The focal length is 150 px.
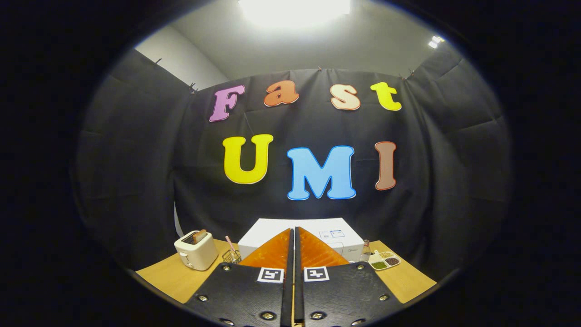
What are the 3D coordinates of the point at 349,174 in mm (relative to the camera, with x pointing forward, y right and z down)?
(706, 273, 27)

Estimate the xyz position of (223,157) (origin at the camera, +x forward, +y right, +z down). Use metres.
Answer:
(0.802, -0.419, -0.081)

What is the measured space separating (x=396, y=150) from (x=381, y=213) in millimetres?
413

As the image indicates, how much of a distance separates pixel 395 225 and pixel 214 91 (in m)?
1.642

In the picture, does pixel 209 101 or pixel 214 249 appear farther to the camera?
pixel 209 101

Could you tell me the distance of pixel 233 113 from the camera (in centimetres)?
85.0

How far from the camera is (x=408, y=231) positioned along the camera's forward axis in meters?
0.626

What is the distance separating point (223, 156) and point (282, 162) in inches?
14.18

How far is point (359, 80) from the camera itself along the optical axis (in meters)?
0.797

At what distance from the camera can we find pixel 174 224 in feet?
2.458

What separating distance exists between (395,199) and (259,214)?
2.504 feet

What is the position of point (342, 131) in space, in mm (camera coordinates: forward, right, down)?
(743, 257, -235)

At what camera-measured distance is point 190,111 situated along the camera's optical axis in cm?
87.6

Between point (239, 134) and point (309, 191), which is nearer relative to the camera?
point (309, 191)

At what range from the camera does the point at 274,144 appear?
78.0 centimetres

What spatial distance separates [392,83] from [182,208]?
187.5 cm

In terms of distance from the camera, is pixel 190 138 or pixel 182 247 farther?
pixel 190 138

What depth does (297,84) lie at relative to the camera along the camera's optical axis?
2.760 ft

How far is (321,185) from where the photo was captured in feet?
2.362

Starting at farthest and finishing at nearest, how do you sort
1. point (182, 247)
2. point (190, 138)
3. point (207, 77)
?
point (207, 77)
point (190, 138)
point (182, 247)

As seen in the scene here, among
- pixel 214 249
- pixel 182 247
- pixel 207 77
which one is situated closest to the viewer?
pixel 182 247

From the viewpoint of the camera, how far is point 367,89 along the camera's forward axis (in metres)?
0.774

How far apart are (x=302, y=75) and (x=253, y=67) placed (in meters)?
1.735
